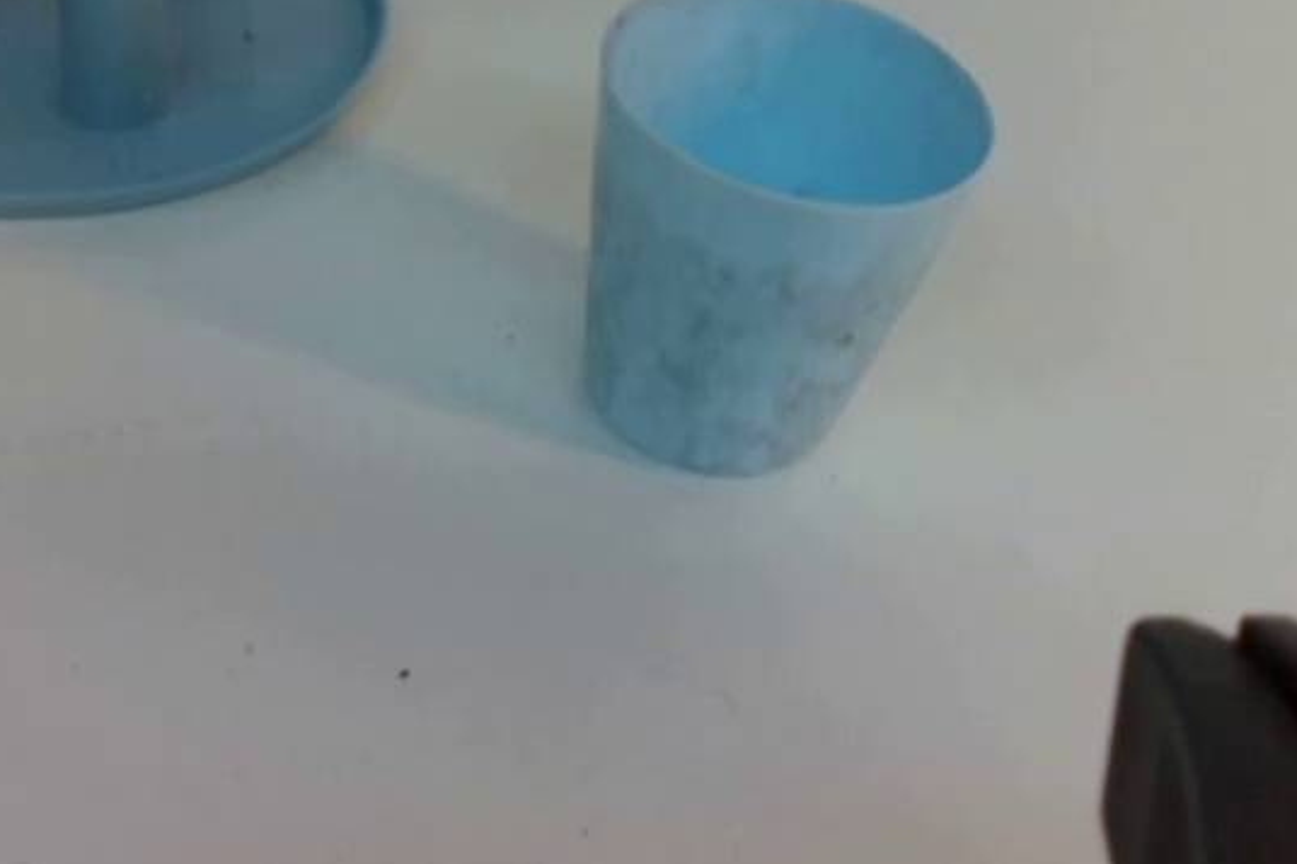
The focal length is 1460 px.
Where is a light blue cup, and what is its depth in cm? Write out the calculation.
Position in the image: (773, 238)
Edges: (591, 215), (943, 244)
Size in the image = sqrt((943 - 591)**2 + (244 - 215)**2) = 353 px
Actual size ~ 6.9 cm
Depth = focal length * actual size / size in the image = 1460 * 6.9 / 353 = 28.5 cm
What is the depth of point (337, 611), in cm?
28.5
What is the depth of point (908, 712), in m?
0.29
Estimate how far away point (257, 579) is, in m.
0.29
